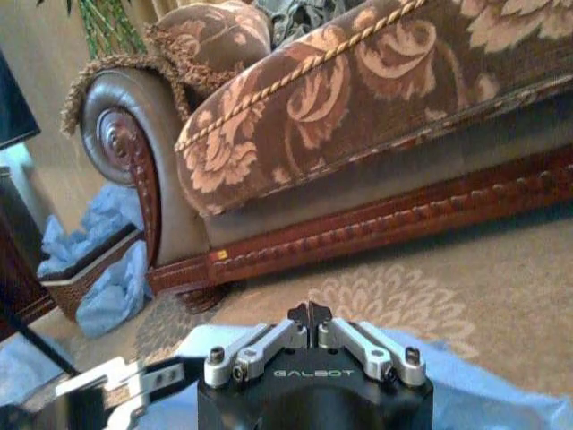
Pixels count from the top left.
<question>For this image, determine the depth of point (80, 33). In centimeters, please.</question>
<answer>Approx. 206.3 cm.</answer>
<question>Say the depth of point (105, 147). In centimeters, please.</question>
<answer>Approx. 80.9 cm.</answer>
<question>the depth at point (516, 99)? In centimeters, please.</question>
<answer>Approx. 48.8 cm.</answer>
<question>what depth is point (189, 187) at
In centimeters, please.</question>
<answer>Approx. 71.4 cm.</answer>
